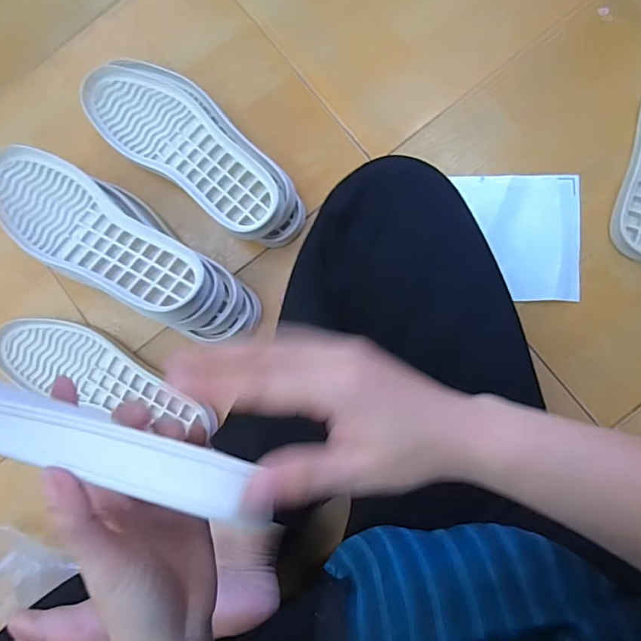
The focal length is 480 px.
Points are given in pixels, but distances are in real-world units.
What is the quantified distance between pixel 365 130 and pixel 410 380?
41.9 cm

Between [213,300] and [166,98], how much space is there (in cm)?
26.7

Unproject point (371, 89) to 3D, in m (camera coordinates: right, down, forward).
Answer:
(0.063, -0.287, 0.591)

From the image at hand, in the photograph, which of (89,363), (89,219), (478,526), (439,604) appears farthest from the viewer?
(89,363)

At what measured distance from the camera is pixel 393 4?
599 millimetres

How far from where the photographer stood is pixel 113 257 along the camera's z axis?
1.619ft

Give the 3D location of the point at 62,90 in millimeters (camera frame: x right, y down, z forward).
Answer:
(-338, -301, 629)

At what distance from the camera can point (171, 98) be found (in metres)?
0.569

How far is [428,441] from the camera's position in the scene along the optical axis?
9.65 inches

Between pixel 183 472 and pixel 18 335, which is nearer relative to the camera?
pixel 183 472

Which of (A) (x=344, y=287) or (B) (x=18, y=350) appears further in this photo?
(B) (x=18, y=350)

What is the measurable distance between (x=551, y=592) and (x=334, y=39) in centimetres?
62.4

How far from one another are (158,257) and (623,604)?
47.9 cm

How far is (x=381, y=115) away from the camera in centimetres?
58.5

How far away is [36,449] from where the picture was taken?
21.8cm

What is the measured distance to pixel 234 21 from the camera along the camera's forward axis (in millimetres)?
608

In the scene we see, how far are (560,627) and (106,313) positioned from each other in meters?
0.540

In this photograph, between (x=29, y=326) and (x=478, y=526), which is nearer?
(x=478, y=526)

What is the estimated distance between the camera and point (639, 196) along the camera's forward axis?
1.728 feet

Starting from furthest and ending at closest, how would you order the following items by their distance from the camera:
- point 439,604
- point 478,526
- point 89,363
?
1. point 89,363
2. point 478,526
3. point 439,604

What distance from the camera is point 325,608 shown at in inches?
14.86

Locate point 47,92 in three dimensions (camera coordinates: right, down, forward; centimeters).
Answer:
(-35.7, -29.9, 62.8)

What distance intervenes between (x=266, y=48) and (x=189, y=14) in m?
0.115
